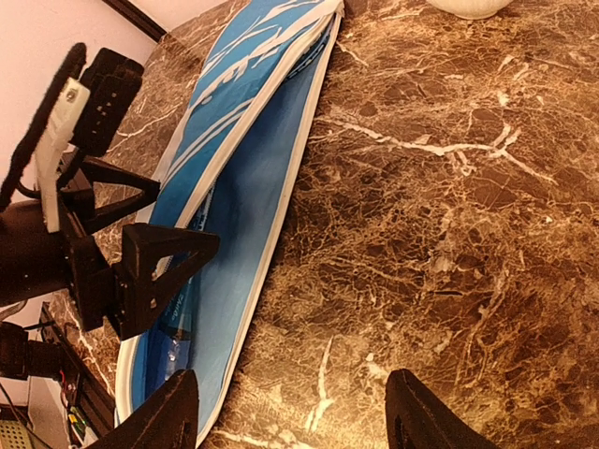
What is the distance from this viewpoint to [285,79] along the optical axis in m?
0.303

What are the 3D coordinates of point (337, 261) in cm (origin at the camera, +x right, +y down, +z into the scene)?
(3.4, 2.6, 23.0)

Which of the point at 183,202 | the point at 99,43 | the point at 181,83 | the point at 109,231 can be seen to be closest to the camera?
the point at 183,202

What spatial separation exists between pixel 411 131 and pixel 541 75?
0.407 ft

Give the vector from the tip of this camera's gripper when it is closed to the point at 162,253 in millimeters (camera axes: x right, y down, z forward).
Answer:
(-71, -37, 73)

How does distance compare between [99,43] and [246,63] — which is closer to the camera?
[246,63]

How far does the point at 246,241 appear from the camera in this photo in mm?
270

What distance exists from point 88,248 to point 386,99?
24.5 cm

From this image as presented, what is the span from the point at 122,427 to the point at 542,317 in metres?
0.206

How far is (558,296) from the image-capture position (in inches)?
5.55

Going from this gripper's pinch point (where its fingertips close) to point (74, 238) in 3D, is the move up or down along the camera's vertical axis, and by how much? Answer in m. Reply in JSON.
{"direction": "up", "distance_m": 0.046}

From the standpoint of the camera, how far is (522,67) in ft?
0.625

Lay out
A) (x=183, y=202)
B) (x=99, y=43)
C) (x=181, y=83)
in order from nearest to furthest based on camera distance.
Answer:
(x=183, y=202), (x=181, y=83), (x=99, y=43)

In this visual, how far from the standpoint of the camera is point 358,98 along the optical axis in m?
0.268

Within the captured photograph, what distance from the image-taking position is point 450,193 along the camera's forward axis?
0.199 m

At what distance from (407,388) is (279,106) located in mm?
277

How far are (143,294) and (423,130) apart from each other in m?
0.223

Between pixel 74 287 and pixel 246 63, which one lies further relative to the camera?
pixel 246 63

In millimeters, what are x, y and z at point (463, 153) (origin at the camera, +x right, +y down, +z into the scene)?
(123, -51, 202)

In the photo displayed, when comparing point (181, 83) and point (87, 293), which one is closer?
point (87, 293)

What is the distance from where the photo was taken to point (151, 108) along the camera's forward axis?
51.2cm

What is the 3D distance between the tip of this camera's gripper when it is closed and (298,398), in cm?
13.6

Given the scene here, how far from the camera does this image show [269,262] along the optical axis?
10.03 inches

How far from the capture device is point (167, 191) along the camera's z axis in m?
0.251

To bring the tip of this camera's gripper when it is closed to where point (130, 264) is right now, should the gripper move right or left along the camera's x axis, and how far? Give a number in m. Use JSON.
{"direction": "left", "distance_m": 0.084}

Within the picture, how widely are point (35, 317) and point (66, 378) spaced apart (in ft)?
0.920

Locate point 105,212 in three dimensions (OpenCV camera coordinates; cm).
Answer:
(-13.9, -0.9, 21.3)
